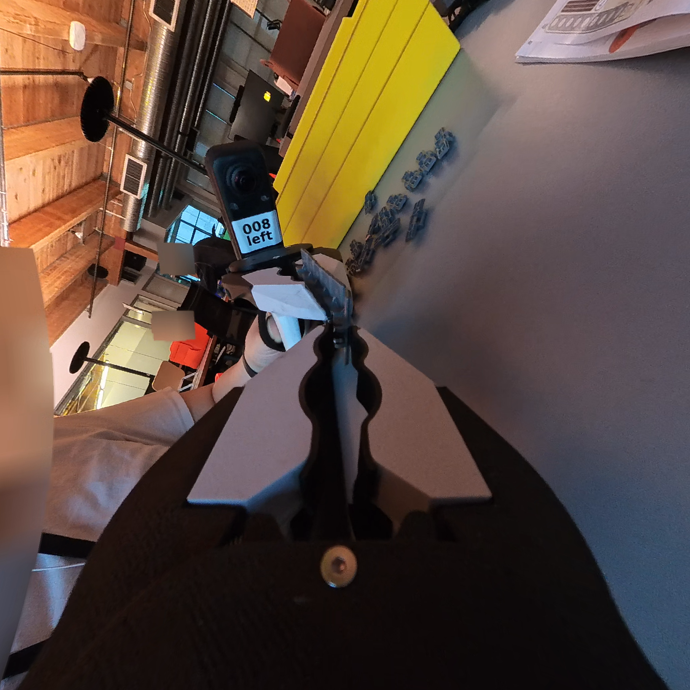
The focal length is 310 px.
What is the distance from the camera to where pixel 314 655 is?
40 mm

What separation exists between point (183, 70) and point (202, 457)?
23.471 ft

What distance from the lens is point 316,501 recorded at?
0.703 feet

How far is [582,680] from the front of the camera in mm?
38

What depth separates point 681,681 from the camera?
7.5 centimetres

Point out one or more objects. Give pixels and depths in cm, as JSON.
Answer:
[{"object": "yellow tray", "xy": [366, 106], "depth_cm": 33.4}]

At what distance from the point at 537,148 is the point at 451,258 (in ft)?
0.24

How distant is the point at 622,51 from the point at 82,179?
7.01m

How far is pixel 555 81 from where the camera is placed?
187 mm

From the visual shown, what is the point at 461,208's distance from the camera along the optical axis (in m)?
0.22

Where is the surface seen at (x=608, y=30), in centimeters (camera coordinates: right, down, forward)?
(13.0, -15.5, 15.6)

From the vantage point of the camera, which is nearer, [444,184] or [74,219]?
[444,184]

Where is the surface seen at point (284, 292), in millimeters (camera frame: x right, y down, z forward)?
(-34, -30, 174)

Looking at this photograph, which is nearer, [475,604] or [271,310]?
[475,604]

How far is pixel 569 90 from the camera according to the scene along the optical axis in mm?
175

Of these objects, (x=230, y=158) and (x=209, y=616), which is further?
(x=230, y=158)

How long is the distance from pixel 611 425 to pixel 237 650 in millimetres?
126

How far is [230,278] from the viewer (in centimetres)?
22.8
